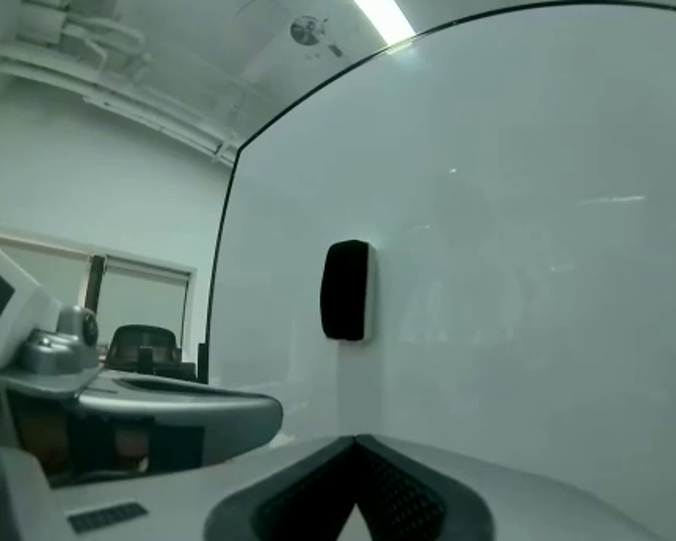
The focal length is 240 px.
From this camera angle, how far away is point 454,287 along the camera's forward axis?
0.211 meters

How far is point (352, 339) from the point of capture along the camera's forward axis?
0.241 m

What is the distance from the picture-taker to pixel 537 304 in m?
0.162

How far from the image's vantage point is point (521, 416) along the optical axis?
14.0cm

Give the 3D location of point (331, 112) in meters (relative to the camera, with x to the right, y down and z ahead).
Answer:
(-0.014, -0.302, 0.425)

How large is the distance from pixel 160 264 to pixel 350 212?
2.029m

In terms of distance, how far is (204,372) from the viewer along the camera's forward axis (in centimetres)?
47.2

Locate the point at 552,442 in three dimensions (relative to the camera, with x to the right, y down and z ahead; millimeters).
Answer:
(176, 131, 115)

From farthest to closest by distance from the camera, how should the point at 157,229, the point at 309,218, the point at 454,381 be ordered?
1. the point at 157,229
2. the point at 309,218
3. the point at 454,381

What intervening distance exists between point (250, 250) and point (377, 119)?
1.043 ft

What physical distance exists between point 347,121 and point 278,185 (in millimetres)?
171

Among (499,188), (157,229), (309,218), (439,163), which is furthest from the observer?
(157,229)

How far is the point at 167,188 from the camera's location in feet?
6.160

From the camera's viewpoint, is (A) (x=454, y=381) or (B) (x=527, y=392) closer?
(B) (x=527, y=392)

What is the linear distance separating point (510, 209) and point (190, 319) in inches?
87.02

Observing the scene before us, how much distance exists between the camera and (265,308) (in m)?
0.380

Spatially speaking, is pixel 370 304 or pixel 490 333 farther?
pixel 370 304

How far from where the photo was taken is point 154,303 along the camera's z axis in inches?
67.35

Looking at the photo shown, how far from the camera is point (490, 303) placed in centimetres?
18.7

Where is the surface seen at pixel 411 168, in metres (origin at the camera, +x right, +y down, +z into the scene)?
(0.088, -0.127, 0.280)

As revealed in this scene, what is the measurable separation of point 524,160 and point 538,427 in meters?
0.253

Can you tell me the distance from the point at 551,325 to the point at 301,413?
30.2 centimetres

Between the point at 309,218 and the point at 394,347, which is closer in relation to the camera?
the point at 394,347
